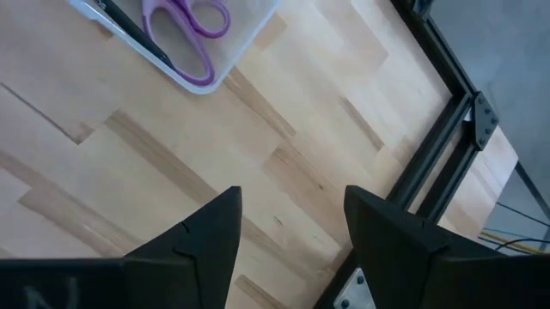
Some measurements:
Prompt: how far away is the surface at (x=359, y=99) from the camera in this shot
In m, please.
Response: 0.336 m

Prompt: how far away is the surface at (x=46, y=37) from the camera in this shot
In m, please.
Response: 0.217 m

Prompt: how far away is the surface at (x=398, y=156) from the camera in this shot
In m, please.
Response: 0.361 m

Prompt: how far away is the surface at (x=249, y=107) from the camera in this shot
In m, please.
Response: 0.281 m

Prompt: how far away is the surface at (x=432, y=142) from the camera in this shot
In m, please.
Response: 0.371 m

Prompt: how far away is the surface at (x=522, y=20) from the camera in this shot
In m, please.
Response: 1.476 m

